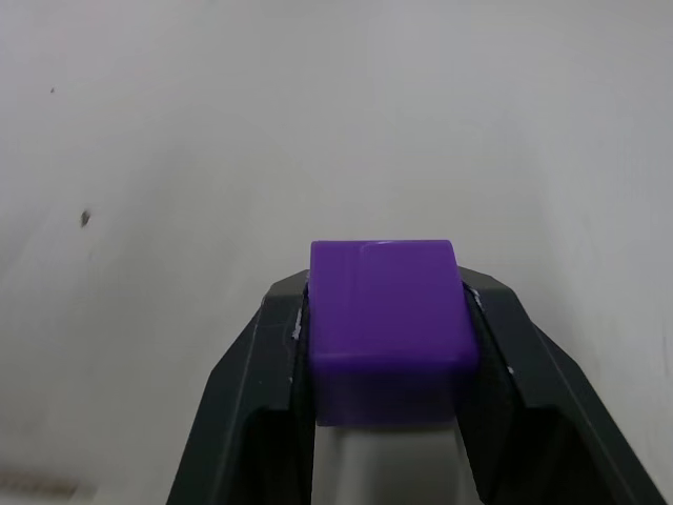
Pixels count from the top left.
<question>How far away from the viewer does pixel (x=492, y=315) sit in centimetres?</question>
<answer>Looks like 6.8 cm.</answer>
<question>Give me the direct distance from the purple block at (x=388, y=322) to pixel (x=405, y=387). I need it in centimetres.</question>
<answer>That's roughly 1.2 cm.</answer>
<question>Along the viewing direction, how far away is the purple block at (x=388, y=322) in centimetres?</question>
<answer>Its depth is about 7.1 cm.</answer>
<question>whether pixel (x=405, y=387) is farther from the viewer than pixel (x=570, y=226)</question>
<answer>No.</answer>
